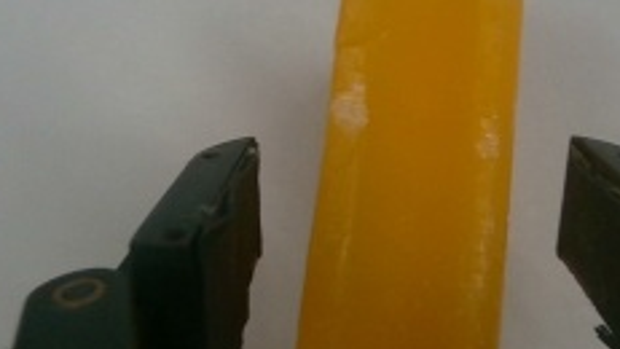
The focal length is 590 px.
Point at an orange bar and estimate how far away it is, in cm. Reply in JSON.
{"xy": [398, 323], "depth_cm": 8.0}
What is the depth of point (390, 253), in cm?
8.1
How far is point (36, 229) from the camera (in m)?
0.147
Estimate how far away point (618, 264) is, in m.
0.082
